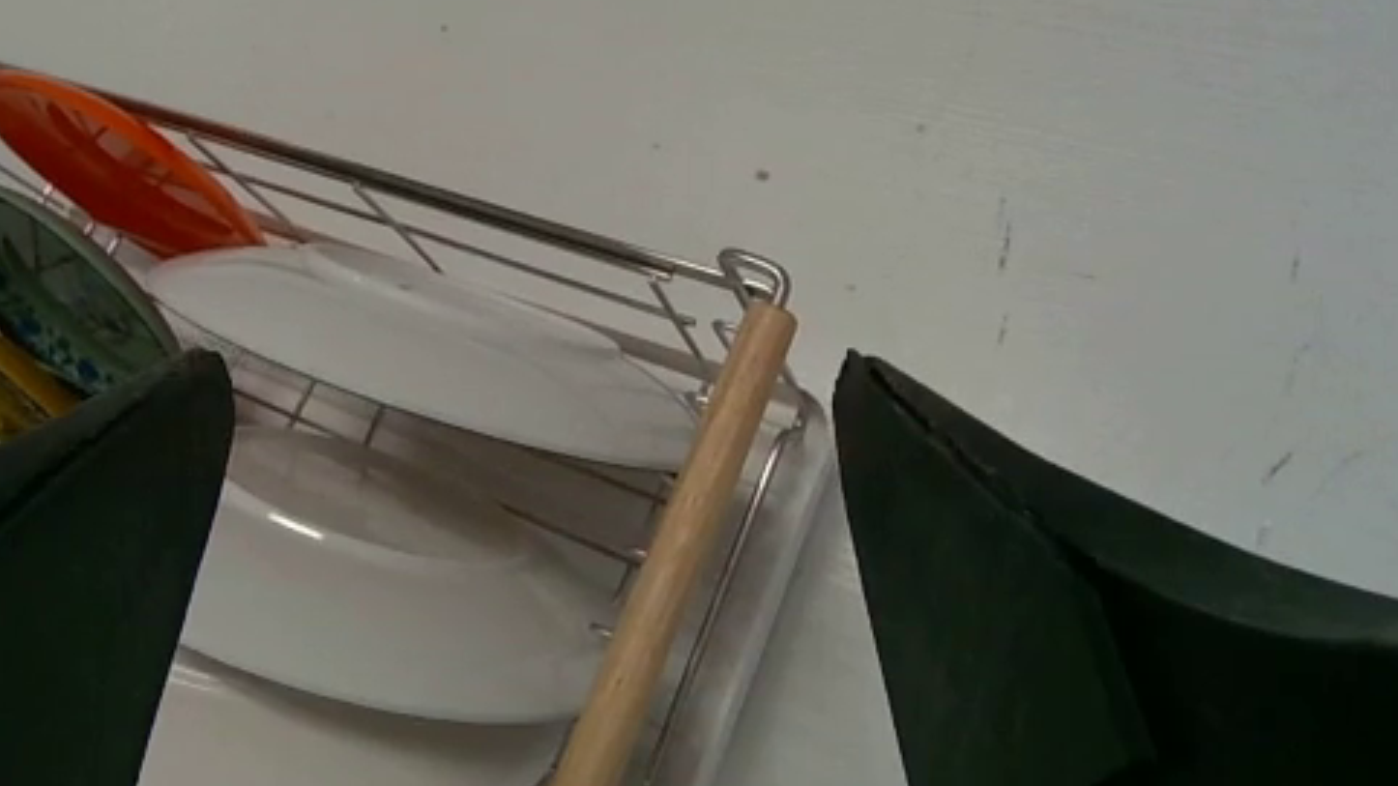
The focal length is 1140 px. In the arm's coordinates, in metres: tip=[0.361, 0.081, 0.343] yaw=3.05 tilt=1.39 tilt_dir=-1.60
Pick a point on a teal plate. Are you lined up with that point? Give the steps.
Teal plate: pixel (47, 288)
Where the gripper would land if lowered straight down: (844, 688)
Offset right in the picture ≈ -0.324 m
Offset up in the picture ≈ 0.168 m
Picture right, in the arm's axes = (cos(yaw), sin(yaw)) = (cos(3.05), sin(3.05)) = (-0.996, 0.091)
Picture up, in the arm's axes = (-sin(yaw), cos(yaw)) = (-0.091, -0.996)
Move = offset right · picture right + offset up · picture up = -0.324 · (-0.996, 0.091) + 0.168 · (-0.091, -0.996) = (0.307, -0.197) m
Goal = tip + move = (0.361, 0.081) + (0.307, -0.197) = (0.668, -0.116) m
Distance to move = √(0.307² + (-0.197)²) = 0.365 m
Lined up (within 0.02 m)? 0.365 ≥ 0.02, so no
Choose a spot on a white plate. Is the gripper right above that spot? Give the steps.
White plate: pixel (364, 581)
Where the gripper would land if lowered straight down: (844, 688)
Offset right in the picture ≈ -0.105 m
Offset up in the picture ≈ 0.009 m
Picture right, in the arm's axes = (cos(yaw), sin(yaw)) = (cos(3.05), sin(3.05)) = (-0.996, 0.091)
Picture up, in the arm's axes = (-sin(yaw), cos(yaw)) = (-0.091, -0.996)
Move = offset right · picture right + offset up · picture up = -0.105 · (-0.996, 0.091) + 0.009 · (-0.091, -0.996) = (0.104, -0.019) m
Goal = tip + move = (0.361, 0.081) + (0.104, -0.019) = (0.465, 0.062) m
Distance to move = √(0.104² + (-0.019)²) = 0.106 m
Lined up (within 0.02 m)? 0.106 ≥ 0.02, so no
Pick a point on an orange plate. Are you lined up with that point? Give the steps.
Orange plate: pixel (100, 152)
Where the gripper would land if lowered straight down: (844, 688)
Offset right in the picture ≈ -0.250 m
Offset up in the picture ≈ 0.188 m
Picture right, in the arm's axes = (cos(yaw), sin(yaw)) = (cos(3.05), sin(3.05)) = (-0.996, 0.091)
Picture up, in the arm's axes = (-sin(yaw), cos(yaw)) = (-0.091, -0.996)
Move = offset right · picture right + offset up · picture up = -0.250 · (-0.996, 0.091) + 0.188 · (-0.091, -0.996) = (0.232, -0.210) m
Goal = tip + move = (0.361, 0.081) + (0.232, -0.210) = (0.593, -0.129) m
Distance to move = √(0.232² + (-0.210)²) = 0.313 m
Lined up (within 0.02 m)? 0.313 ≥ 0.02, so no
